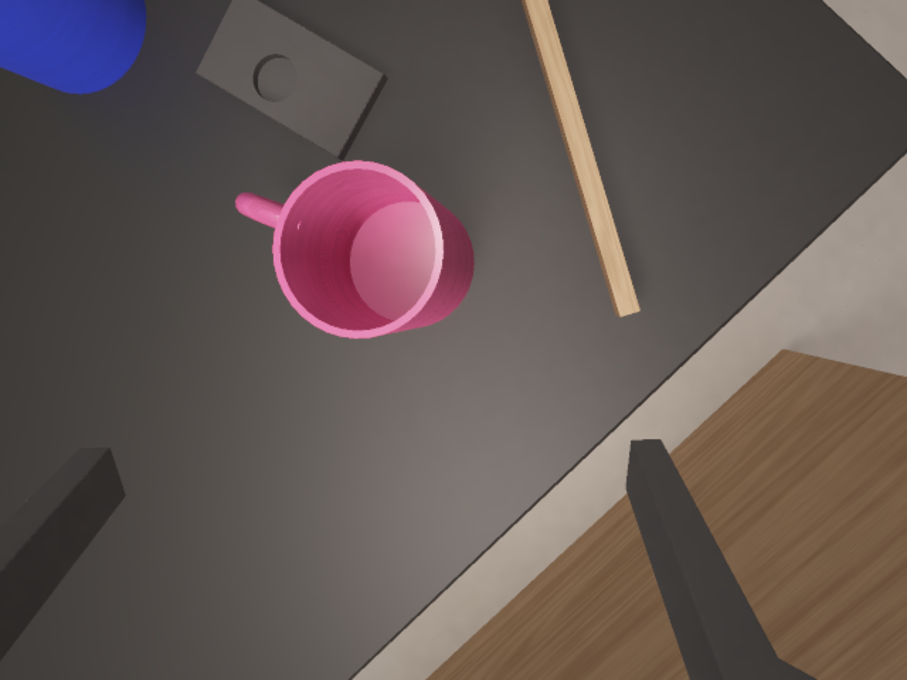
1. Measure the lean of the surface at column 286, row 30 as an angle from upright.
90°
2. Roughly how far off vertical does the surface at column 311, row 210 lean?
0°
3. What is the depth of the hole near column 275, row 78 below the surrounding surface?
5 millimetres
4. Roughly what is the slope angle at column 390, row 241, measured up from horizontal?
0°
